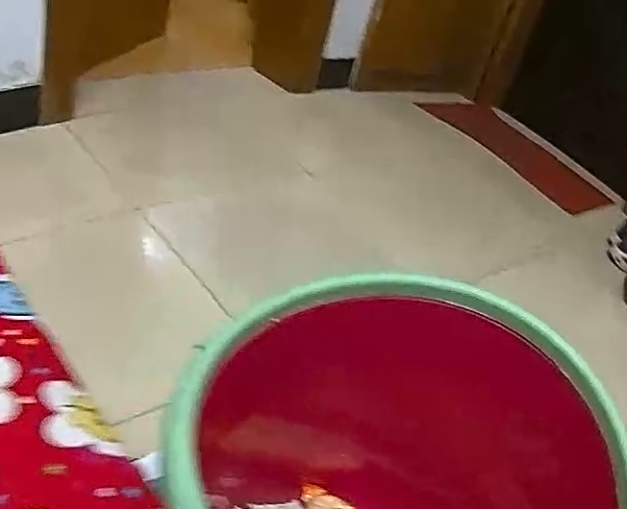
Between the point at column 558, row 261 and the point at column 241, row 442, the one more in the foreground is the point at column 241, row 442.
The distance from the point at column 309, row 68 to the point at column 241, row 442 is 1.83 m.
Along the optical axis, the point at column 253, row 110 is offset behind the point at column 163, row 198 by 0.51 m.
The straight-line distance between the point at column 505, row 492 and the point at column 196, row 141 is 1.38 m.
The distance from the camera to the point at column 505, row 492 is 0.35 m.
